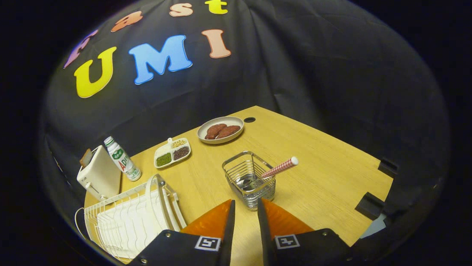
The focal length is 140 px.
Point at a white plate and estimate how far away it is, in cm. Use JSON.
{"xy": [228, 120], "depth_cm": 57.4}
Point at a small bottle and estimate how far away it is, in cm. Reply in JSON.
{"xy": [129, 165], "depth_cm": 33.1}
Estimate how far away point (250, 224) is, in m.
0.220
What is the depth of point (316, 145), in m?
0.373
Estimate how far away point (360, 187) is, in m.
0.222
